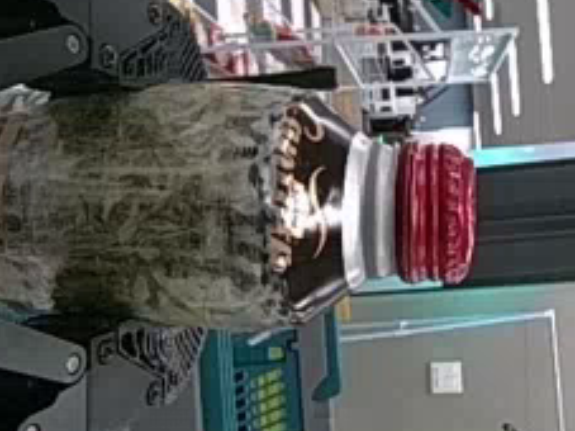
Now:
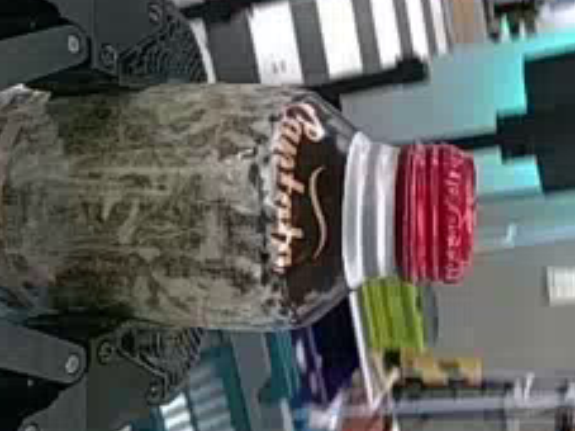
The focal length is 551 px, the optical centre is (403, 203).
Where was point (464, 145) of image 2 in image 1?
hidden
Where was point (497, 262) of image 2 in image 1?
[386, 354]
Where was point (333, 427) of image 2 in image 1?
out of view
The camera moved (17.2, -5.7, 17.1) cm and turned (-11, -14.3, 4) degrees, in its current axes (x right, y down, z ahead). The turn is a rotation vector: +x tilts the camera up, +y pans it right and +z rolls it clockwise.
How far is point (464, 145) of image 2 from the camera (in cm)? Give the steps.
Same point in image 1: hidden, so can't triangulate
Depth by eye: about 126.2 cm
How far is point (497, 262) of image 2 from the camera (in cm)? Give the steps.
Same point in image 1: (386, 354)
Lens distortion: small
With the camera's turn undone = (386, 354) rotated by (11, 14.3, -4) degrees = (531, 243)
Shift in x = 531 - 497 = 34 px
Pixels from centre = 531 - 403 = 128 px
Depth = (focal length * move right - pixels from centre * move ahead) / shift = (551 * 17.2 - 128 * 17.1) / 34 = (9477.2 - 2188.8) / 34 = 7288.4 / 34 = 214.4 cm
